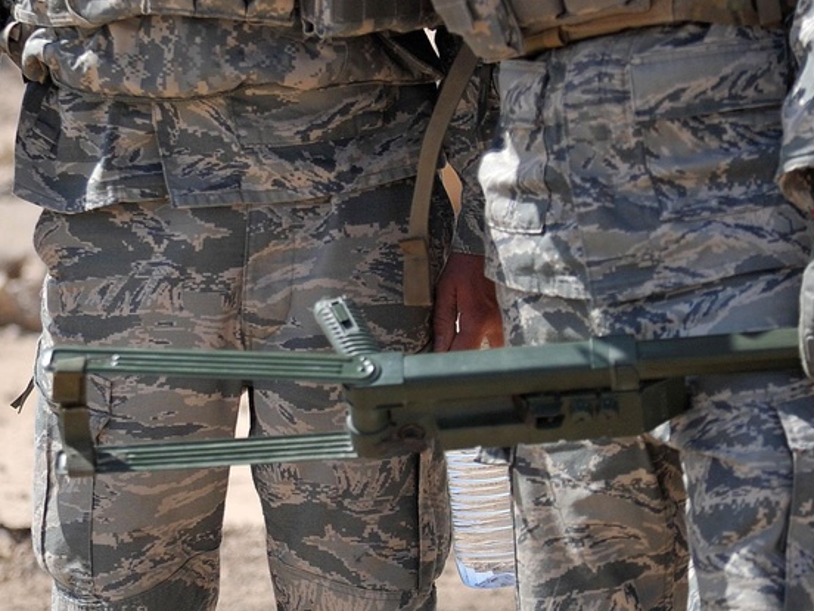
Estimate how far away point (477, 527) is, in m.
4.46
